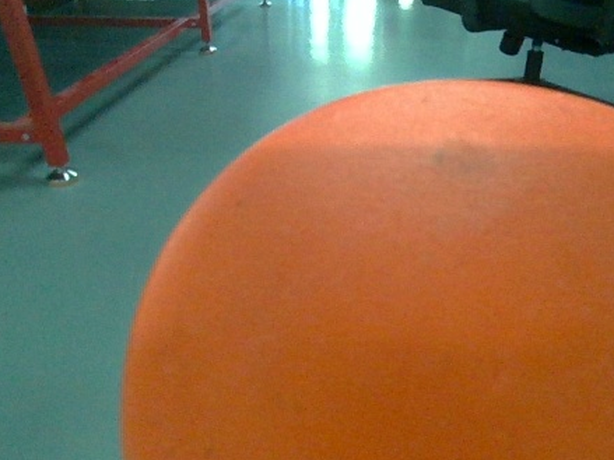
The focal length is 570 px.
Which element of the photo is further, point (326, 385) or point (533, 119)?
point (533, 119)

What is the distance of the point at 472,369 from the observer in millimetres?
60

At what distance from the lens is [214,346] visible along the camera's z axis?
0.218 feet

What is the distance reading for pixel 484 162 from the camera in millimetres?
78

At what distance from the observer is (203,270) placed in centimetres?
7.3

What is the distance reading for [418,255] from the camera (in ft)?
0.223

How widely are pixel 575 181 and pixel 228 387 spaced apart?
5.3 centimetres

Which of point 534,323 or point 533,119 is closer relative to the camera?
point 534,323

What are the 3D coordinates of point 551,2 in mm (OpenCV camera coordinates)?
(601, -564, 1335)

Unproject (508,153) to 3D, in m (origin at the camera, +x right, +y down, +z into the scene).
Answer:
(0.029, -0.011, 0.079)

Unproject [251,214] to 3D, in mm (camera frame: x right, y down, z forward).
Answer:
(-7, -2, 77)

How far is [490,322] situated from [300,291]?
0.073 feet

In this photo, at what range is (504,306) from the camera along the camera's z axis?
0.063 meters

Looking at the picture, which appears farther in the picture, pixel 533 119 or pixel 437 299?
pixel 533 119

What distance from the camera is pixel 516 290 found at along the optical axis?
6.4cm

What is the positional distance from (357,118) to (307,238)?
26 millimetres

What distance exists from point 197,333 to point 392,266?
0.080 ft

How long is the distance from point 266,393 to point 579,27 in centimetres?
158.5

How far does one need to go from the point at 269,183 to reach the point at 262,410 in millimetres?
32

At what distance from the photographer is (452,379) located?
0.194 ft

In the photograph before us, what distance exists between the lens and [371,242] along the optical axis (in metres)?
0.070
